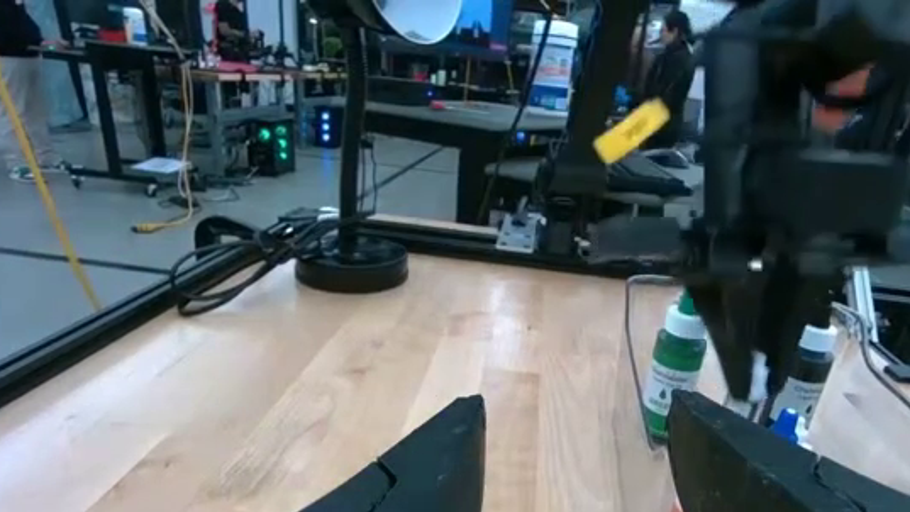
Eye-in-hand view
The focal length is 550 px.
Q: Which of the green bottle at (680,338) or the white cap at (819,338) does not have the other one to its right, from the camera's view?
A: The white cap
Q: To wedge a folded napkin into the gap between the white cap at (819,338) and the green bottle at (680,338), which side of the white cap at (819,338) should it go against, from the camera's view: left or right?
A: Left
